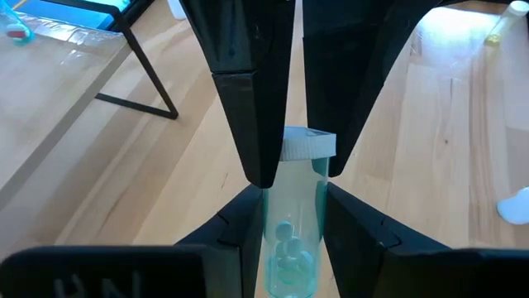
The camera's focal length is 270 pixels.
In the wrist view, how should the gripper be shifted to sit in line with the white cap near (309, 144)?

Right: 0.1 inches, up: 1.1 inches

